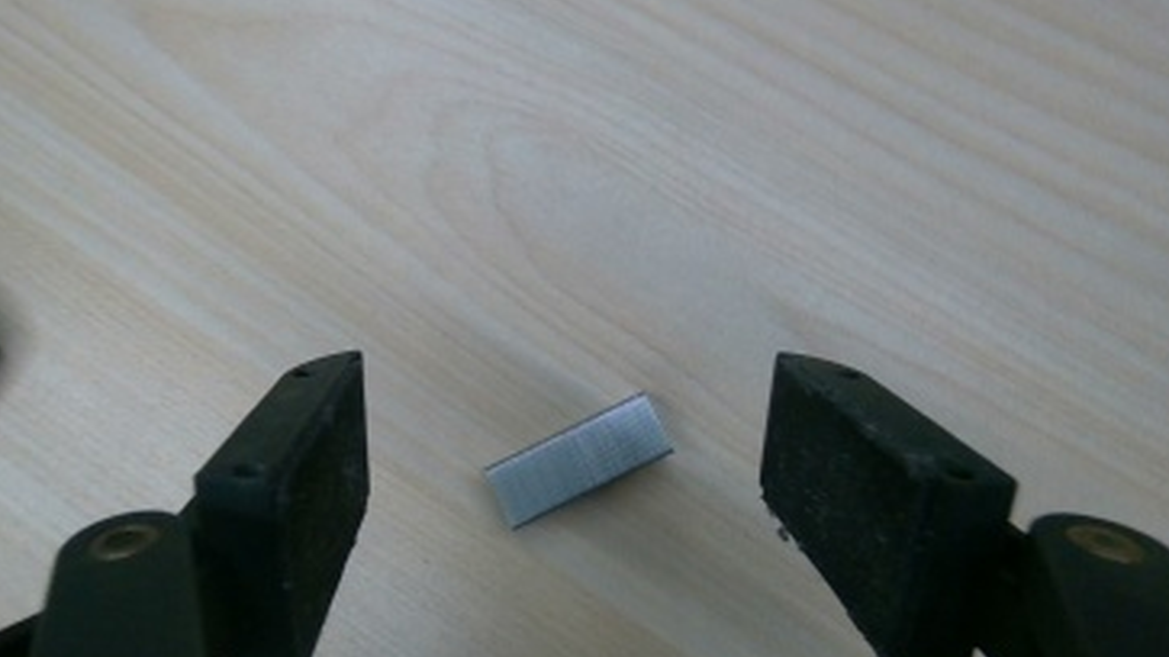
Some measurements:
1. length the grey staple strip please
3 cm, roughly.
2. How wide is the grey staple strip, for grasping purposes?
Somewhere near 1 cm.
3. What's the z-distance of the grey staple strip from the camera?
Looks like 13 cm.
